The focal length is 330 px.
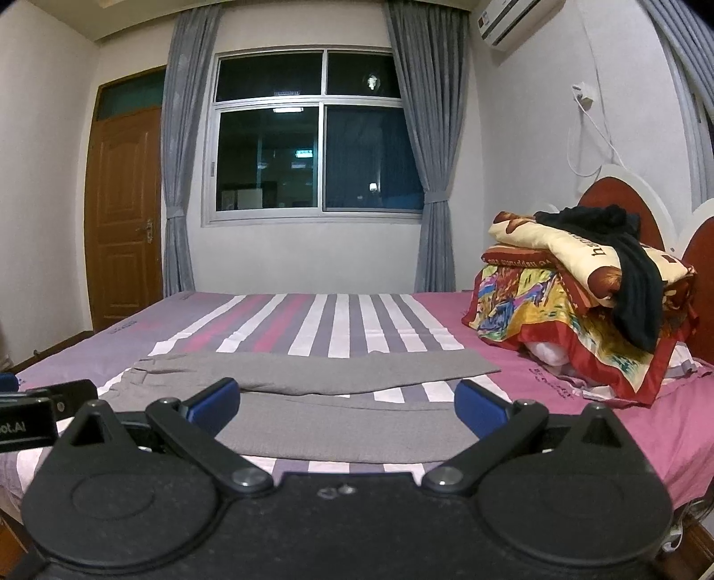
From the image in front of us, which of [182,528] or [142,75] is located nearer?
[182,528]

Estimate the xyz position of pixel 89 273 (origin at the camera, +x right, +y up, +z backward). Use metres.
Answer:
(-2.219, 0.240, -2.145)

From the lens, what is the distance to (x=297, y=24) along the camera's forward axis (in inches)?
75.50

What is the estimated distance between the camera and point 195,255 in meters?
2.232

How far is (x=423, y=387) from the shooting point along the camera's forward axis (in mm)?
650

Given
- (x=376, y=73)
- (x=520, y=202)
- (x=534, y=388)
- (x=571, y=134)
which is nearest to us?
(x=534, y=388)

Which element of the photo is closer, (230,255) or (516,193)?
(516,193)

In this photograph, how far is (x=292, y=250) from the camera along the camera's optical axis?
2.291 metres

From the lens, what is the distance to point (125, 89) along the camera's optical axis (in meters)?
1.877

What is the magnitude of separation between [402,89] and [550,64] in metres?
1.165

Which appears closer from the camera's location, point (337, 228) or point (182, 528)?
point (182, 528)

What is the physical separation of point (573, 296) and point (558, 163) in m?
1.071

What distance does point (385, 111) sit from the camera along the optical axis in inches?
86.40

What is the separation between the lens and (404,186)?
2.310 m

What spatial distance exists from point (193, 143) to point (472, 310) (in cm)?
216.1

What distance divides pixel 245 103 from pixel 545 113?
6.736 feet

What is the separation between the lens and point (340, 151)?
224.2 centimetres

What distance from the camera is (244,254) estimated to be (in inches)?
89.21

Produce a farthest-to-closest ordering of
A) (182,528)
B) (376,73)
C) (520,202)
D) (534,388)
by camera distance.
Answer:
(376,73)
(520,202)
(534,388)
(182,528)

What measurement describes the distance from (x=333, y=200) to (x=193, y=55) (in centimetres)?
164.4

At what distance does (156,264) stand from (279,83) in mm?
1672

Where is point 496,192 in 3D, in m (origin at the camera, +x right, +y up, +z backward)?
(1.013, 0.764, -2.072)

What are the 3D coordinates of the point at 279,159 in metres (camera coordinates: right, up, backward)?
(-0.526, 1.040, -2.226)
